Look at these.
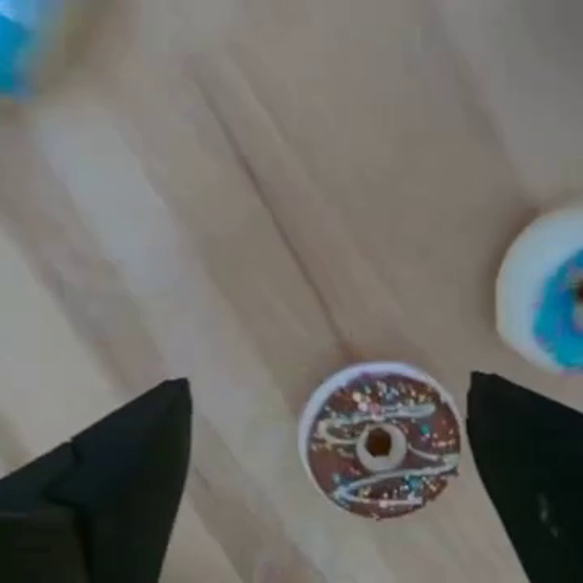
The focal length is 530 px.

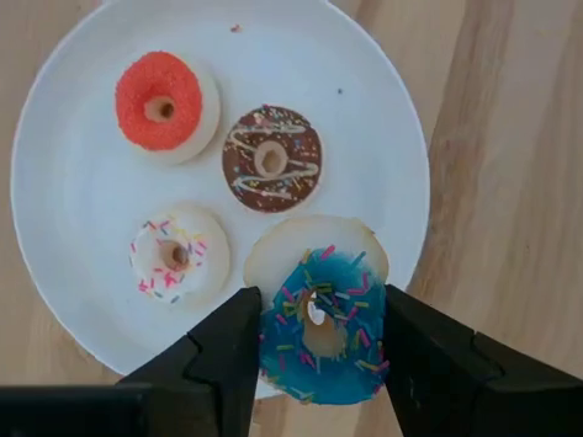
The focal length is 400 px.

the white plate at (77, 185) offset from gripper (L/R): Left by 4.5 in
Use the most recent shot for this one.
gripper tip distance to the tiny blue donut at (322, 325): 0.6 in
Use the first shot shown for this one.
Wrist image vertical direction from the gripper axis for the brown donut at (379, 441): Down
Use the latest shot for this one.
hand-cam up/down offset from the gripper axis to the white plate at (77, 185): Up by 0.2 in
